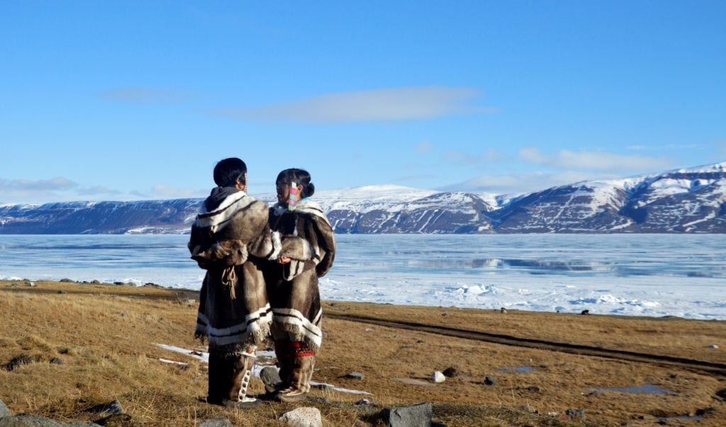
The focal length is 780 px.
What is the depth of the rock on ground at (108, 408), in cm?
768.2
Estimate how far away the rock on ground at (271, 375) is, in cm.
1175.8
